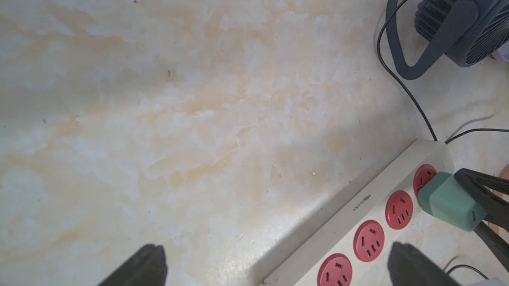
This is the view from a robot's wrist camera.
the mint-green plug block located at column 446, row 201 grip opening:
0.033 metres
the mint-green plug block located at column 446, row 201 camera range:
0.221 metres
